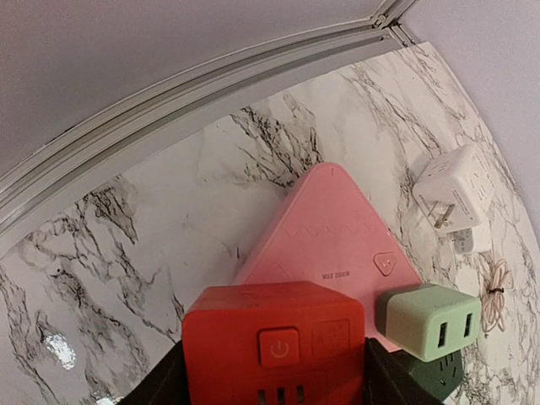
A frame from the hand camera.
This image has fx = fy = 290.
For which would a laser rangefinder at the camera measure a longer light flight time: the white adapter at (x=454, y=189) or the red plug? -> The white adapter
From the camera's perspective, is 'to the right of the light green USB plug cube at (x=432, y=320)' a wrong description of where the pink power strip is? -> Yes
On a centred gripper, which side is a bumper pad against the white adapter least needed, left or right? -> Left
Suppose the planner mirrors the frame horizontally. Which side, left or right, holds the white adapter? -> Left
Suppose a sheet of paper hides the photo's left half. Would most of the light green USB plug cube at (x=432, y=320) be hidden? -> No
In the OpenGL convention, where the camera looks down the negative z axis, which object has a z value nearer to zero, the red plug or the pink power strip? -> The red plug
